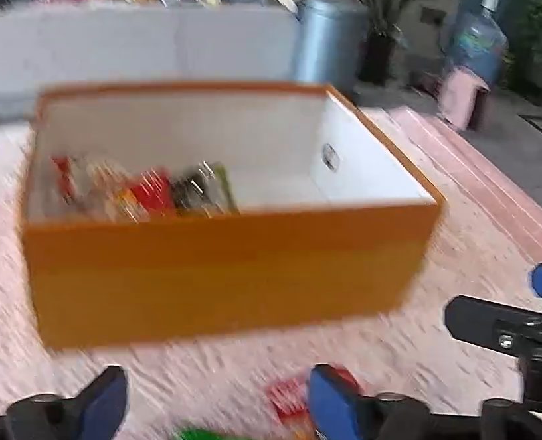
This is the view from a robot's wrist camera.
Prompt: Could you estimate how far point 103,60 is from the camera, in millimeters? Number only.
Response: 1619

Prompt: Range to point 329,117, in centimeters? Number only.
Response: 51.1

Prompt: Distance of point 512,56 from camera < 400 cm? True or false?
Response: True

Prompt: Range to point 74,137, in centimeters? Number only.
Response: 43.6

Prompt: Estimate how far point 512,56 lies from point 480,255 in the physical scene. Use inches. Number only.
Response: 99.5

